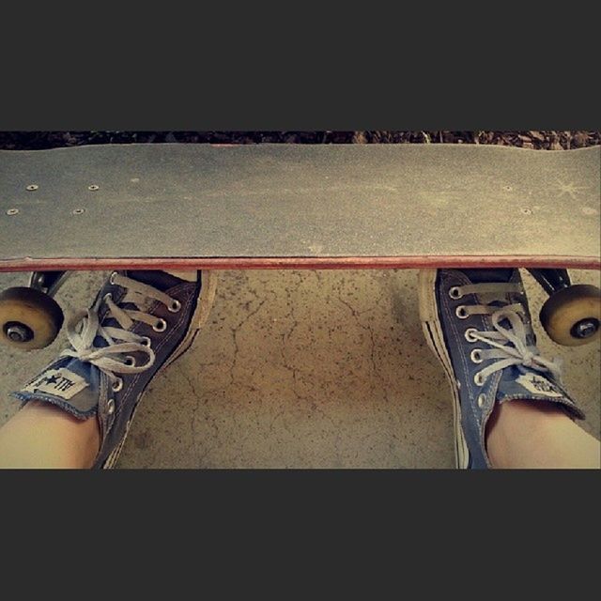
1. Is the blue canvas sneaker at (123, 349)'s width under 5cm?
No
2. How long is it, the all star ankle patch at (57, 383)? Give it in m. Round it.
About 0.05m
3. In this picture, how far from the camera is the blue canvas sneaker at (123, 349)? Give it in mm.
About 1009mm
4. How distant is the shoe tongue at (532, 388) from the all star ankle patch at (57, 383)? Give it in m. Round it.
About 0.36m
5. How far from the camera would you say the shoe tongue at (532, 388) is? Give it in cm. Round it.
About 95cm
